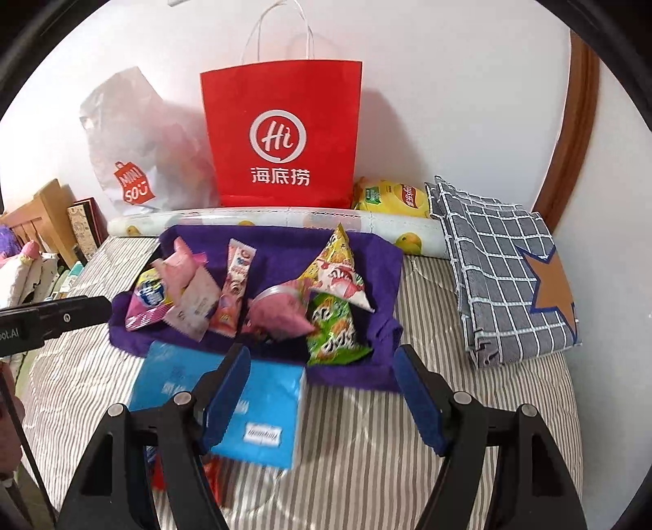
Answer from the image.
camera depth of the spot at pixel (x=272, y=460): 0.145 m
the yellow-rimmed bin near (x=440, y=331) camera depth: Can't see any yellow-rimmed bin
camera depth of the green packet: 0.235 m
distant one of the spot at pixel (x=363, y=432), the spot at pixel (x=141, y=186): The spot at pixel (x=141, y=186)
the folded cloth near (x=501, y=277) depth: 0.301 m
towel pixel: (x=285, y=244)
